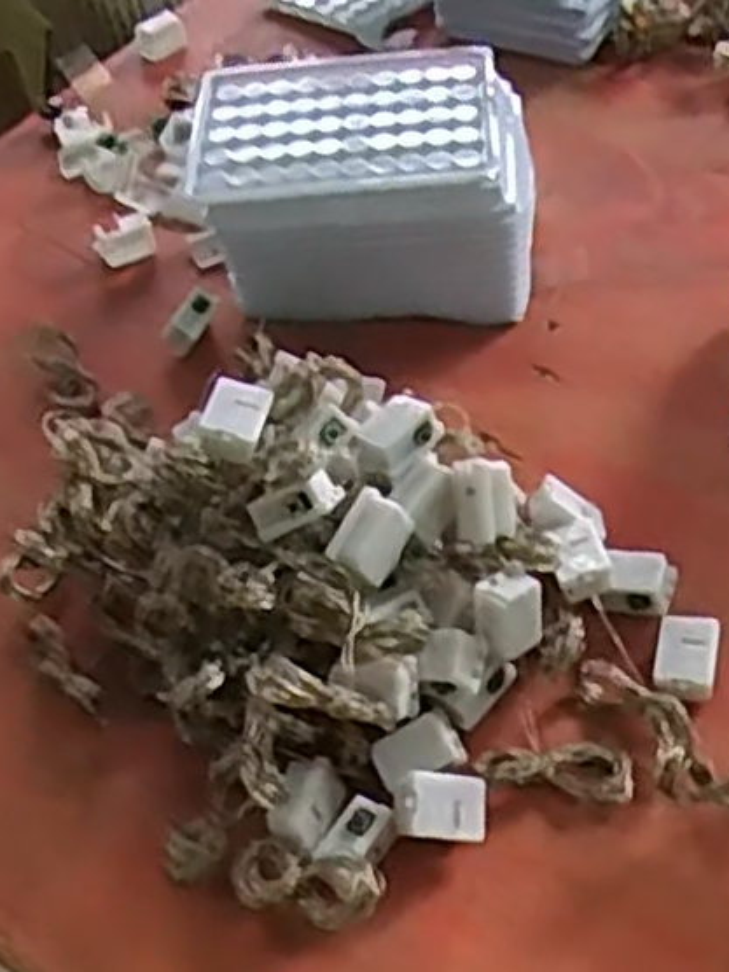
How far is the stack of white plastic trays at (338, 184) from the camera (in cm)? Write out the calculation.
Endpoints: (182, 184), (535, 184)
Physical size: about 15.7 cm
Size in the image = 535 - 182 = 353 px
Focal length: about 1220 px
Distance from the camera = focal length * physical size / size in the image = 1220 * 15.7 / 353 = 54.3 cm
